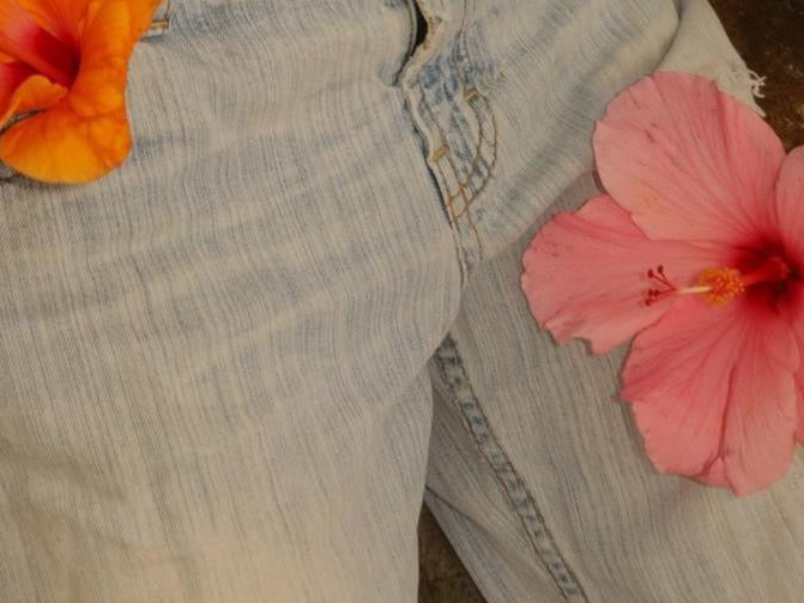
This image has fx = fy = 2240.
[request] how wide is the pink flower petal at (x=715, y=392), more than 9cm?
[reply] No.
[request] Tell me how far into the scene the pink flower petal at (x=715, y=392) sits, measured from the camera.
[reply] Roughly 95.7cm.
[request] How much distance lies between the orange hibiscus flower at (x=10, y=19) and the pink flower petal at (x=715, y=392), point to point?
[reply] Roughly 35.1cm.
